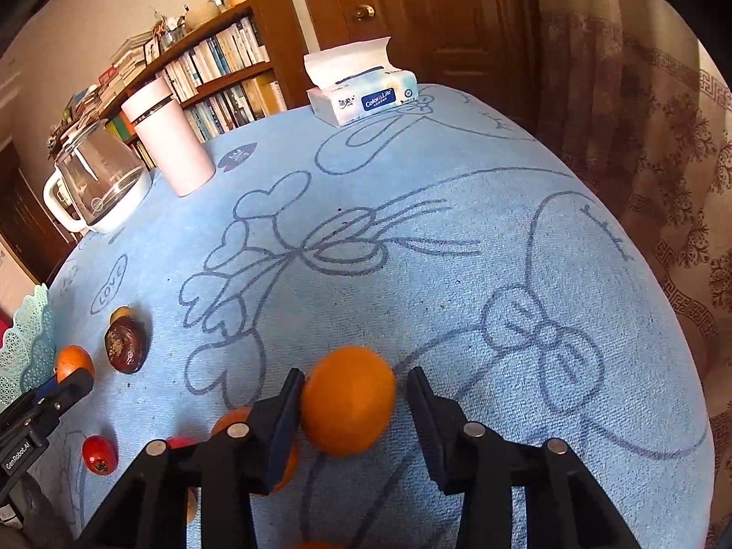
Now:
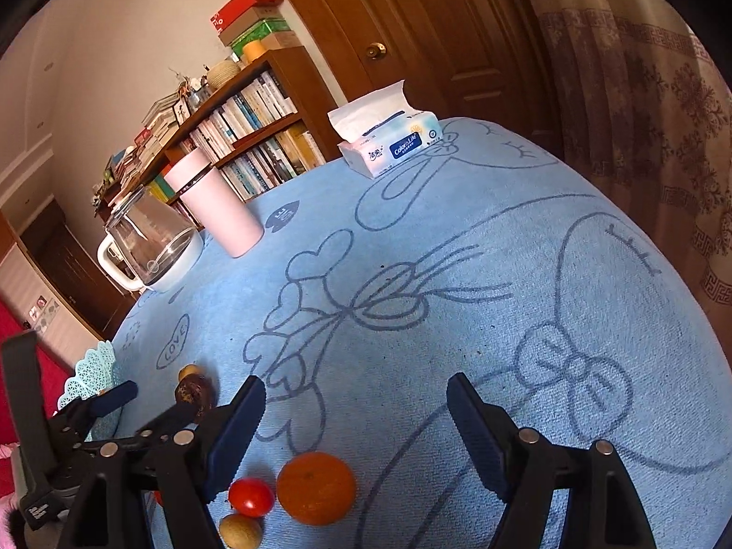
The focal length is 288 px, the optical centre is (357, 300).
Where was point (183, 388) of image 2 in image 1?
[113, 332]
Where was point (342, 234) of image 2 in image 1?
[299, 176]
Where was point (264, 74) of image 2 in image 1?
[244, 19]
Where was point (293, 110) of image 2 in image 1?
[266, 59]
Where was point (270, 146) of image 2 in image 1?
[235, 92]
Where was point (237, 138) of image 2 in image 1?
[203, 82]
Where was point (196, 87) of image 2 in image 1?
[172, 26]
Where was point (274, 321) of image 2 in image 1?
[215, 260]
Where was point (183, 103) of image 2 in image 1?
[155, 42]
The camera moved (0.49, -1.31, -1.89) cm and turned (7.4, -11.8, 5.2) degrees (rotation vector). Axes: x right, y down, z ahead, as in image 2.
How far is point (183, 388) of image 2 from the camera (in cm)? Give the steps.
Match in image 1: (113, 332)
Lens distortion: too large to triangulate
Estimated depth: about 20.2 cm
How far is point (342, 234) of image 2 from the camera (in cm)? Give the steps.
Match in image 1: (299, 176)
Lens distortion: too large to triangulate
Estimated depth: about 28.4 cm
